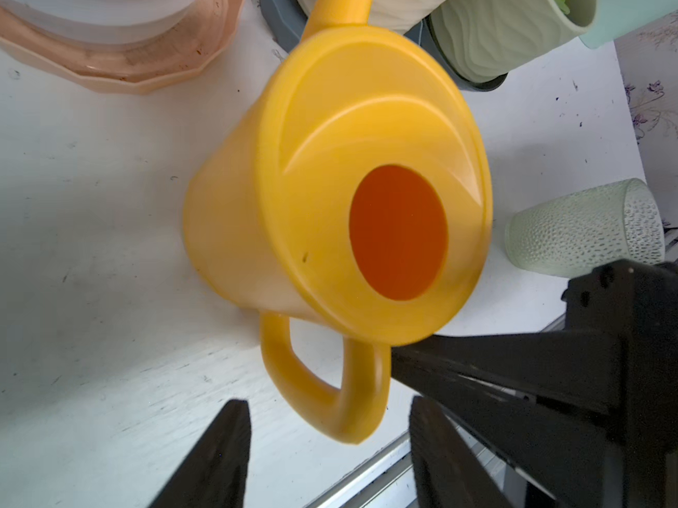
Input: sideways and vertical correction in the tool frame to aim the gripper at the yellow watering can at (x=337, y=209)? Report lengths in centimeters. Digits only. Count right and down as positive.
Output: 0.1, -4.6
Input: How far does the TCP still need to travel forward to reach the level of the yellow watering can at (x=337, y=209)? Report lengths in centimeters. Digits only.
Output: 2.5
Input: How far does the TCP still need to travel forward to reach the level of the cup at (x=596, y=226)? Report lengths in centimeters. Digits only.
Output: 16.8
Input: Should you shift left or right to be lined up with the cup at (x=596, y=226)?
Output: right
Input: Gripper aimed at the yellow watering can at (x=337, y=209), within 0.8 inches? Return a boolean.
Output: false
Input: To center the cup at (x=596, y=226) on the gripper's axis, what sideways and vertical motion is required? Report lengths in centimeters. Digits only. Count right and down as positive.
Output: 19.8, 3.6
